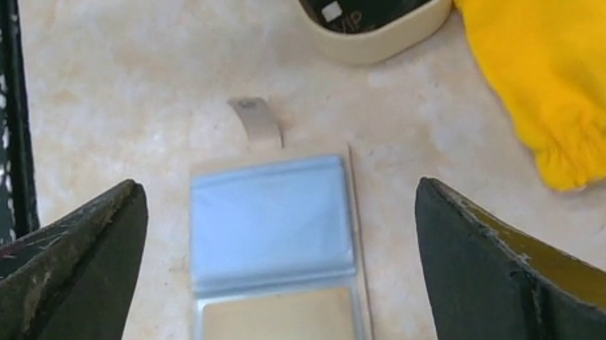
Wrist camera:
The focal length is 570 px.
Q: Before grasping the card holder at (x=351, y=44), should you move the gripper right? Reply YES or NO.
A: YES
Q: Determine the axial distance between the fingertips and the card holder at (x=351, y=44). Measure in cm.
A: approximately 17.0cm
